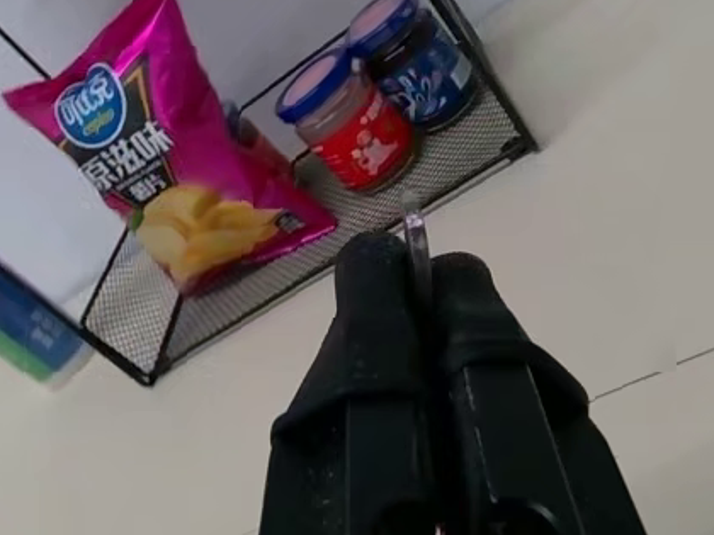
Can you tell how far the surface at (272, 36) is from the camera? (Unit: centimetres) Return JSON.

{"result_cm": 52.5}

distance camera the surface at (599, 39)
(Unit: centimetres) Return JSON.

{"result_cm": 38.4}

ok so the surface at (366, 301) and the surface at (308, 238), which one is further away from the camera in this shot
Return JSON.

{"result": "surface at (308, 238)"}

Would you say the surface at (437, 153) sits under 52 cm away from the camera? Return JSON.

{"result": true}

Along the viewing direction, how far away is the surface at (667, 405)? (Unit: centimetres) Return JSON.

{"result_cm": 20.8}

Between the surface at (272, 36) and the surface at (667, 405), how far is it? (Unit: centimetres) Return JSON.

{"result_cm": 42.2}

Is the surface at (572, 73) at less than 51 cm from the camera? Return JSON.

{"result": true}

